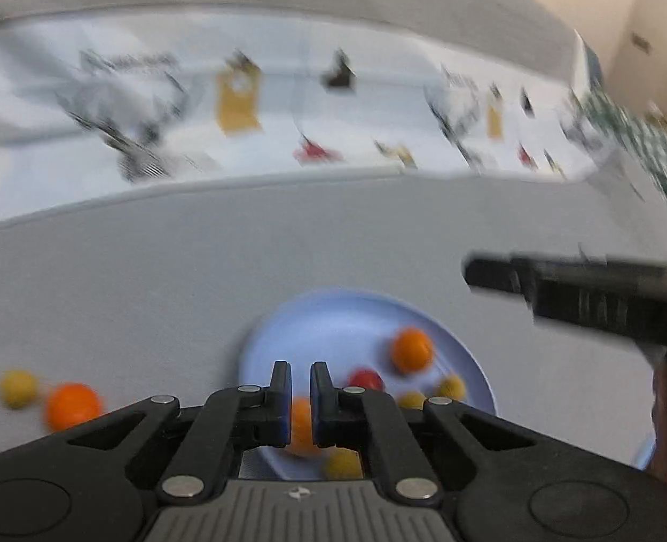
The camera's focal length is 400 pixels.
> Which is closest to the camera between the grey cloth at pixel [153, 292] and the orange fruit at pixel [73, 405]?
the orange fruit
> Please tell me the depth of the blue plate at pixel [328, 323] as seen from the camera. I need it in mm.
roughly 331mm
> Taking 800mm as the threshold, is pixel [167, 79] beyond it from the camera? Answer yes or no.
no
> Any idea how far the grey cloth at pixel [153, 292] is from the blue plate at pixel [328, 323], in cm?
roughly 14.9cm
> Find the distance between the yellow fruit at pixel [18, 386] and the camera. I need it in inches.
roughly 7.5in
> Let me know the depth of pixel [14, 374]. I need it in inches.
roughly 7.7in
